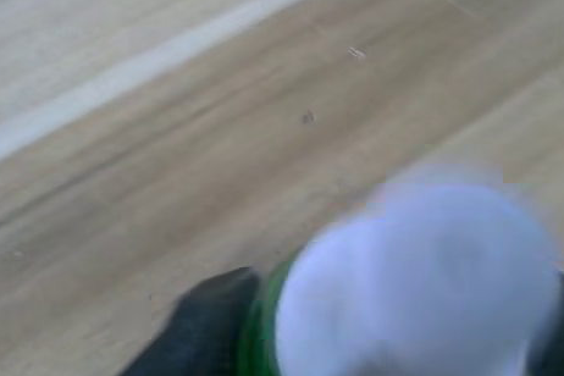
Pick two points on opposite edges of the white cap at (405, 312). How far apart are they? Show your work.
Real span ≈ 3.9 cm
Opposite edges: (296, 260), (524, 370)
Span in the image = √((524 - 296)² + (370 - 260)²) = 253 px
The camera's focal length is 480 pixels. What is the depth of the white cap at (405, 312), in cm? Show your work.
Distance = focal length × real span / span in the image = 480 × 3.9 / 253 = 7.4 cm
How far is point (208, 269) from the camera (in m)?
0.113
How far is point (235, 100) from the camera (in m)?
0.134
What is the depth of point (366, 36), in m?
0.145
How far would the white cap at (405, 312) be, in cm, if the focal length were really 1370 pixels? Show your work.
Distance = focal length × real span / span in the image = 1370 × 3.9 / 253 = 21.1 cm
